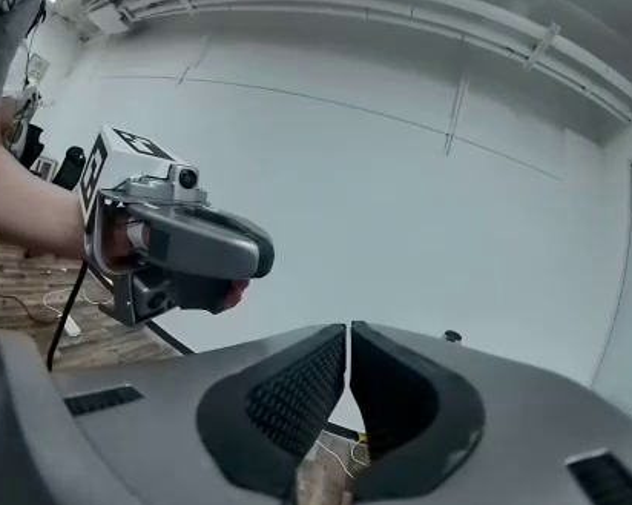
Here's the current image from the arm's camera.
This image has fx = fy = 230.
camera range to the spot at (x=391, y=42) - 51.3 inches
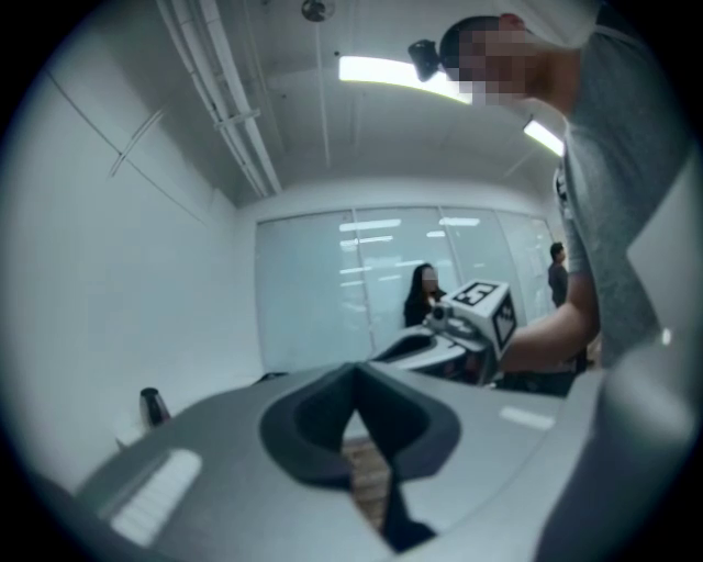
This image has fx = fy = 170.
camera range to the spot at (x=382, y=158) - 76.8 inches
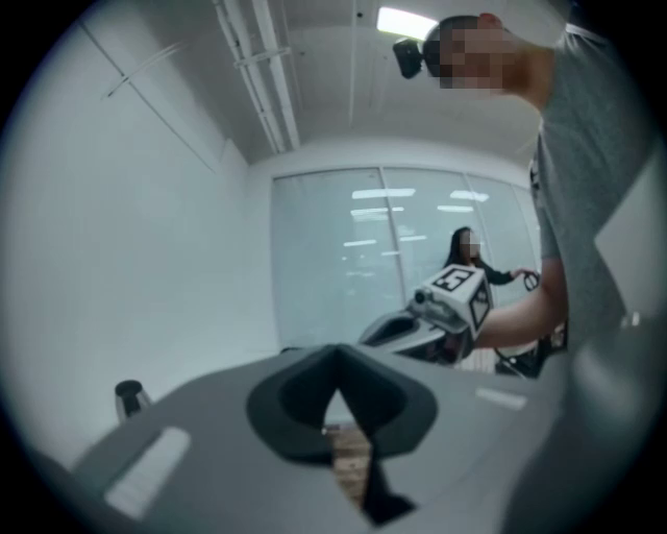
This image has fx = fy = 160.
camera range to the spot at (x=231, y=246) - 43.8 inches
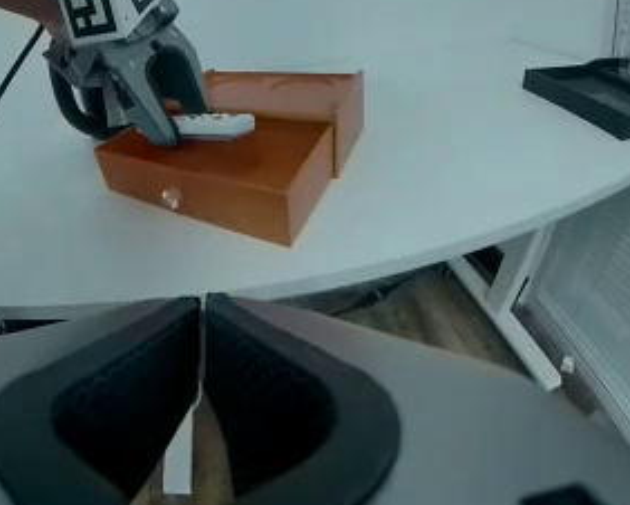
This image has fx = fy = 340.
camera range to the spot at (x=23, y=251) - 10.2 inches
